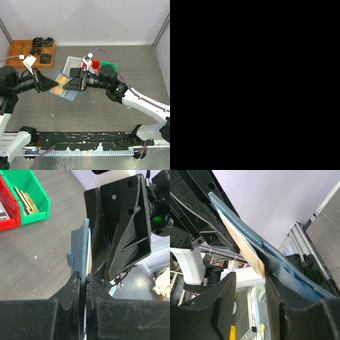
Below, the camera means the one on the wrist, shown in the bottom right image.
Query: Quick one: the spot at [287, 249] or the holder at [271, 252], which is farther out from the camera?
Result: The spot at [287, 249]
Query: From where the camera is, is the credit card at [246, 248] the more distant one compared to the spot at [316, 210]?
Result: No
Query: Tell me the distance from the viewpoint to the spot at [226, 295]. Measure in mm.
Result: 91 mm
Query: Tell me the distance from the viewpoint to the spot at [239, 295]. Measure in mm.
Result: 3692 mm
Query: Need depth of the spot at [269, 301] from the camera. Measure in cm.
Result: 9.8 cm
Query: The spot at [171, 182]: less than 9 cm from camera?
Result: No
